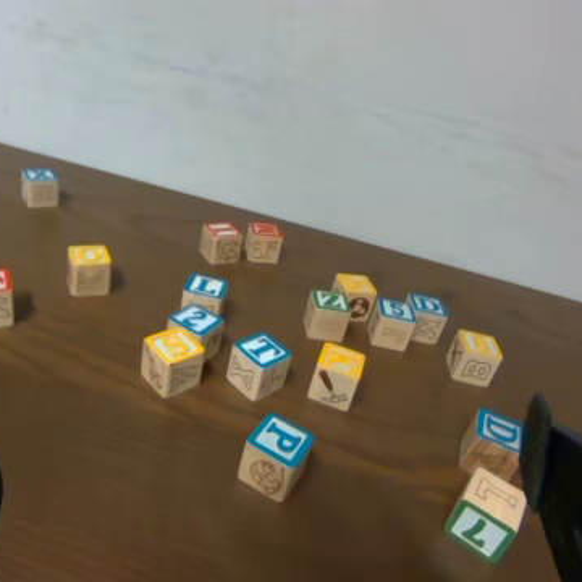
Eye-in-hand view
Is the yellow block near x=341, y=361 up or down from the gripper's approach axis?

Down

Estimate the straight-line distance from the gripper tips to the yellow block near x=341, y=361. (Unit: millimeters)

~274 mm

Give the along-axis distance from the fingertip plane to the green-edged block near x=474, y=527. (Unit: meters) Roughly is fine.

~0.13 m

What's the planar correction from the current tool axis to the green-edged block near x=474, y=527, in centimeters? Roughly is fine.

Right: 12 cm, down: 17 cm

